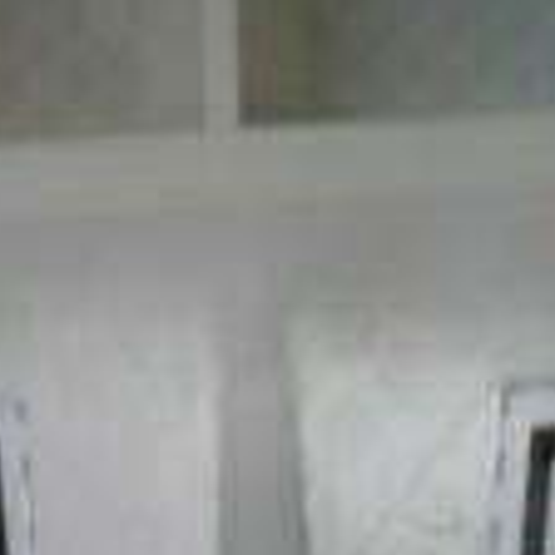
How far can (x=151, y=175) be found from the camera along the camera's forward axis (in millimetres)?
77

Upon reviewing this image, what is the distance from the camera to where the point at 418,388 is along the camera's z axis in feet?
0.26

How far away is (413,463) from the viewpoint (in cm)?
8.2

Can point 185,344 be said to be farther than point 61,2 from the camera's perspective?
No

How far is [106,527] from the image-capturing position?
3.25 inches

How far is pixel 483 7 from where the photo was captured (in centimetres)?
13.0

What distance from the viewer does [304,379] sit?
7.9cm

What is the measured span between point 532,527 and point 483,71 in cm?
5.9

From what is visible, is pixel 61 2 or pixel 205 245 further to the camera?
pixel 61 2

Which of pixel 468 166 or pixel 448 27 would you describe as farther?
pixel 448 27

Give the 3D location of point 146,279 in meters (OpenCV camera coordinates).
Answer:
(-0.013, 0.000, 0.075)

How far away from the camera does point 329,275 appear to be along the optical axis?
0.251 feet

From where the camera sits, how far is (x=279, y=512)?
8.3cm

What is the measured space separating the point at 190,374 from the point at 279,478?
0.01 m

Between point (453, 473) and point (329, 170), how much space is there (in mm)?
22

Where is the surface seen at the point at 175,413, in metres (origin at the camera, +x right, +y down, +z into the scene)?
(-0.010, 0.008, 0.079)

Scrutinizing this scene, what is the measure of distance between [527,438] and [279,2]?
0.06 meters

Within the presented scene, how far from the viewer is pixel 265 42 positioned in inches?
5.07

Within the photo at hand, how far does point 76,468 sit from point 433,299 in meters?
0.04

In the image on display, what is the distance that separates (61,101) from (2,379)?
5.6 cm

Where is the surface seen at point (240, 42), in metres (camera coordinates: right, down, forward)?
(-0.006, -0.022, 0.128)
